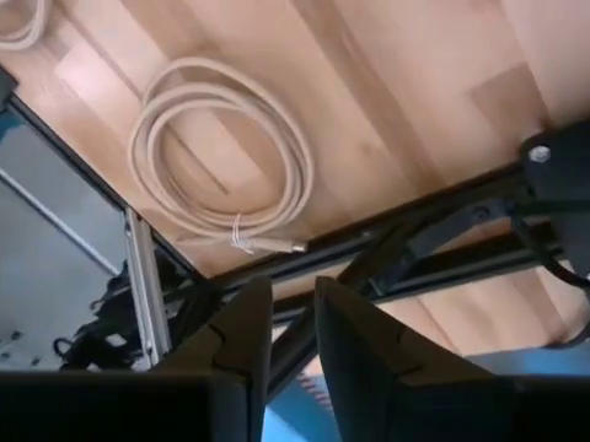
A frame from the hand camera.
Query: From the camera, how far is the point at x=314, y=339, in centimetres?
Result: 26.6
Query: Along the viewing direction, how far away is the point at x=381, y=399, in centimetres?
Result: 6.6
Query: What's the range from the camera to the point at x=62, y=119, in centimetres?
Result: 31.8
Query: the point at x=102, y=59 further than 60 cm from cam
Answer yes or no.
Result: no
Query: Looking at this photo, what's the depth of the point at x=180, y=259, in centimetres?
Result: 40.0
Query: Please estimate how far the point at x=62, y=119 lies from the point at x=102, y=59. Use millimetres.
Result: 79
